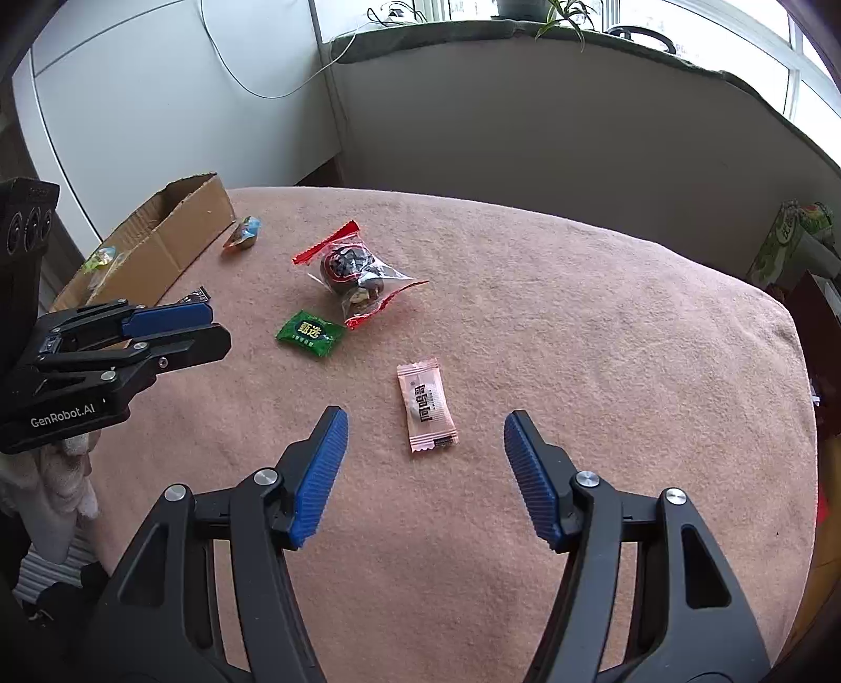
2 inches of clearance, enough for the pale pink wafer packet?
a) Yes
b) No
a)
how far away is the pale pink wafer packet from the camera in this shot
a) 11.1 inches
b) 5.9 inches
b)
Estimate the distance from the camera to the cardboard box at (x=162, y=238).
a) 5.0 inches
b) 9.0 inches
b)
